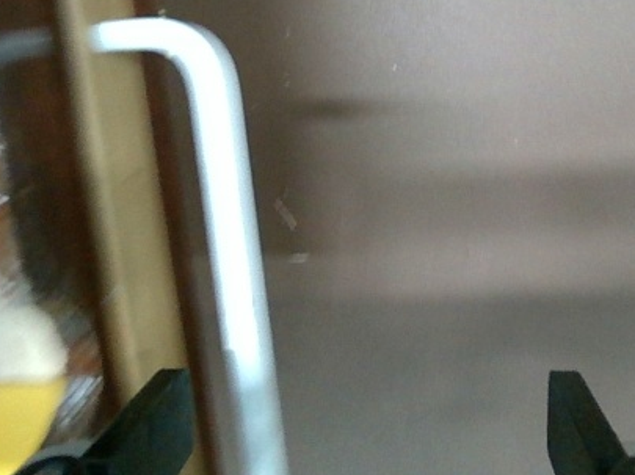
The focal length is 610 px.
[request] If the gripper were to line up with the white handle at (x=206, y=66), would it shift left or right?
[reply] left
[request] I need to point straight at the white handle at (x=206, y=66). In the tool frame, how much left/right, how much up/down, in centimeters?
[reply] 5.0 centimeters left, 8.7 centimeters up
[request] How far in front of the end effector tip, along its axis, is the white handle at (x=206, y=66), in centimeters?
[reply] 2.4 centimeters
